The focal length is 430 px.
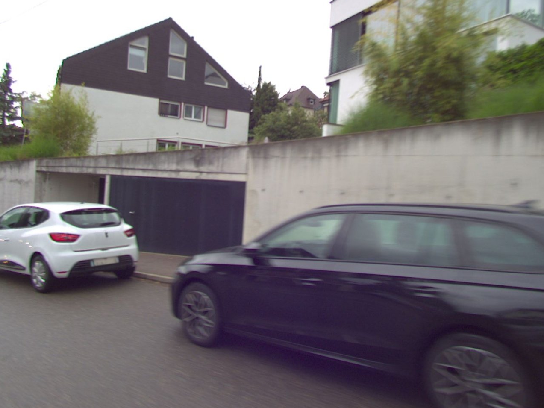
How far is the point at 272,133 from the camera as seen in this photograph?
3101 centimetres

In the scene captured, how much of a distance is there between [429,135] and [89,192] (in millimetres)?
13843

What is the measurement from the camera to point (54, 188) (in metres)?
16.2

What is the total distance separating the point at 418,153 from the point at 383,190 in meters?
0.89

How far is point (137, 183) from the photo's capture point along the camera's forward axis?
40.5 ft

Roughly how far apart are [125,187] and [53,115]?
8.55m

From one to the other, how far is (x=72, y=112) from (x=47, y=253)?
1415cm

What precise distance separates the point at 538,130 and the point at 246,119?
82.0ft

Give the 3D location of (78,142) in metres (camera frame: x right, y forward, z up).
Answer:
(-8.84, 19.31, 2.76)

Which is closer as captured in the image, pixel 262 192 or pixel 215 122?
pixel 262 192

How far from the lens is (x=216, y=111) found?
29111 millimetres

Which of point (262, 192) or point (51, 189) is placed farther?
point (51, 189)

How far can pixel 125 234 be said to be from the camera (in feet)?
25.0

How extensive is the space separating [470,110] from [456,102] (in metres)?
0.55

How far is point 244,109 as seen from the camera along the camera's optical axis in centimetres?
2996

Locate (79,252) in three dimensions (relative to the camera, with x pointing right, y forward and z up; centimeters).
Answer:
(-312, 688, -77)

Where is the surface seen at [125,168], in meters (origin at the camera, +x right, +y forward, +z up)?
(-4.38, 12.65, 1.02)

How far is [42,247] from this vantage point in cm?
673

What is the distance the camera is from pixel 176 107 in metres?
28.2

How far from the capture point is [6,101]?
108 feet

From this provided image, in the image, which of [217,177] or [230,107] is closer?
[217,177]

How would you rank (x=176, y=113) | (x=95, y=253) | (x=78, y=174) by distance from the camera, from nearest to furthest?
1. (x=95, y=253)
2. (x=78, y=174)
3. (x=176, y=113)

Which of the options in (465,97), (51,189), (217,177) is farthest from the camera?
(51,189)
